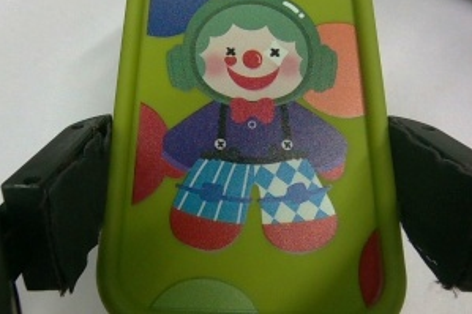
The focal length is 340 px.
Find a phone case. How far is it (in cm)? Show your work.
Position in the image: (250, 224)
Opposite edges: (114, 124), (385, 124)
Apparent span = 385 − 114 = 271 px
Real span ≈ 6.7 cm
Distance from the camera = focal length × real span / apparent span = 340 × 6.7 / 271 = 8.4 cm
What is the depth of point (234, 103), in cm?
8.6
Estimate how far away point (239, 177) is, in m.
0.081
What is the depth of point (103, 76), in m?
0.183
